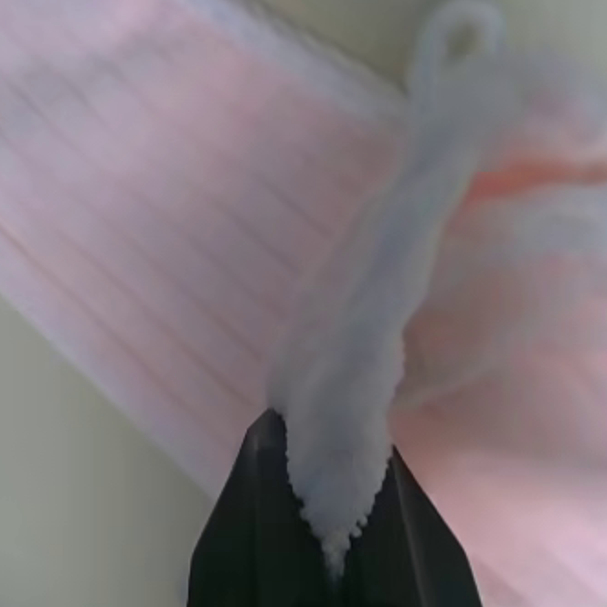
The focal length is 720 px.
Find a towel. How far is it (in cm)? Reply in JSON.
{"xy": [457, 275], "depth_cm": 16.6}
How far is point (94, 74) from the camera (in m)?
0.23
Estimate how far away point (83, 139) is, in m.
0.23
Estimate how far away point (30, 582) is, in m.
0.27
